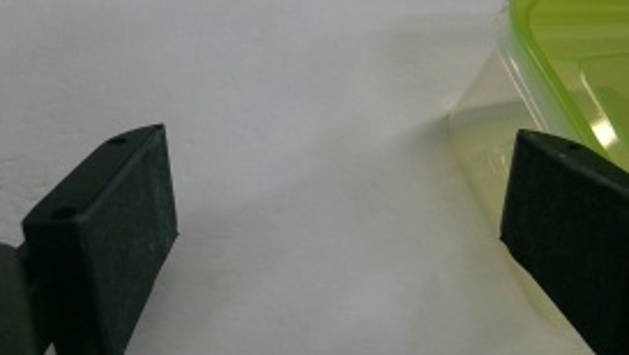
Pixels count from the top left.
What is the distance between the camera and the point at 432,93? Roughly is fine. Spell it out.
Nineteen centimetres
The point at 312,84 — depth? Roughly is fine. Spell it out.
Sixteen centimetres
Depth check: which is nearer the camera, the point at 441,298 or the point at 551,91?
The point at 551,91
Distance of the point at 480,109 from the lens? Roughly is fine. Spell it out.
Sixteen centimetres
